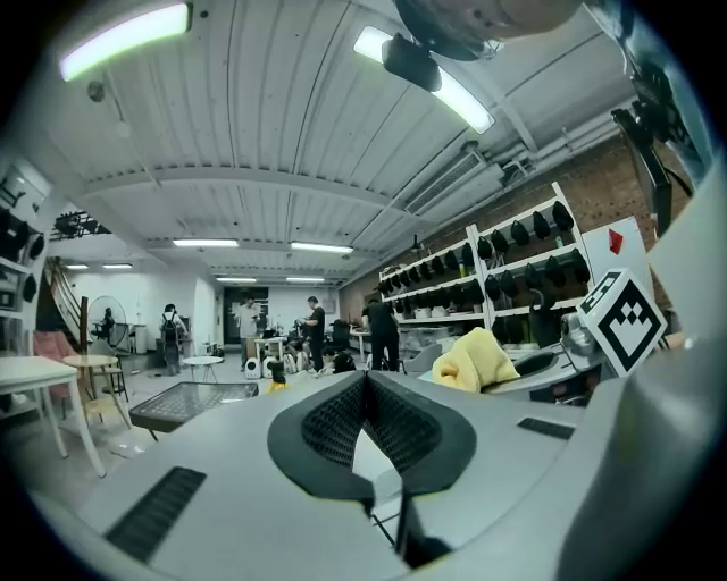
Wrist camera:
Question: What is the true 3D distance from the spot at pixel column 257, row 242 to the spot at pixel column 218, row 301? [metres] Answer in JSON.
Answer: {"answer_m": 2.93}

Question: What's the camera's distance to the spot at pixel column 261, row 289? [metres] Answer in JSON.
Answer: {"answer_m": 4.86}

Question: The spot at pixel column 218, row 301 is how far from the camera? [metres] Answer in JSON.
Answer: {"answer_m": 4.62}

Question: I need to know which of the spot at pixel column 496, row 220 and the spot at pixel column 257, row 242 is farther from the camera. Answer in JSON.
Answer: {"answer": "spot at pixel column 257, row 242"}

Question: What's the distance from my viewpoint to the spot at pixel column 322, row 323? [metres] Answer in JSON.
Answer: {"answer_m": 3.11}

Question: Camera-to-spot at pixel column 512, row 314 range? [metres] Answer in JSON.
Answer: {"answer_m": 1.38}

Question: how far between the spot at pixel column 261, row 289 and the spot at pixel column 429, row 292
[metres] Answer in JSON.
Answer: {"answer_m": 4.78}

